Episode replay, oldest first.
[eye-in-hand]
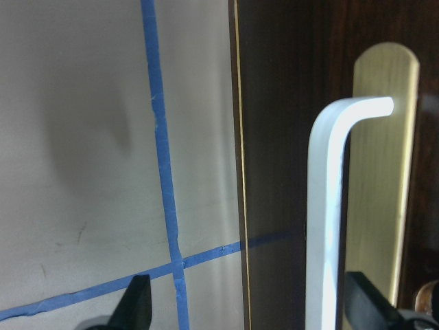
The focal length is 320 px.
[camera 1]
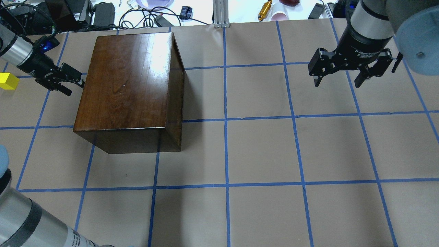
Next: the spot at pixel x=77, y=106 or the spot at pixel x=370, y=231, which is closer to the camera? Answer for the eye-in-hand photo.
spot at pixel x=370, y=231
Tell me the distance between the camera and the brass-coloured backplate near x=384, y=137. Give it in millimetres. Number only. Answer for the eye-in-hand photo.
140
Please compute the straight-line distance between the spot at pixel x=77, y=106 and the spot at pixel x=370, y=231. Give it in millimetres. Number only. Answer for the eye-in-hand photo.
208
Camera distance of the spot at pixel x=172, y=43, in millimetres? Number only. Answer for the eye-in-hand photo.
250
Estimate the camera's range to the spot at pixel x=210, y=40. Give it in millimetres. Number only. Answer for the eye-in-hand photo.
262
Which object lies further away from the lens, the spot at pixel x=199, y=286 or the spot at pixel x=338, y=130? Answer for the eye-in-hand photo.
spot at pixel x=199, y=286
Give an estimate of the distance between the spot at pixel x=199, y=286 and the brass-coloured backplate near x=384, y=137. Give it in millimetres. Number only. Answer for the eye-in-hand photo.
244
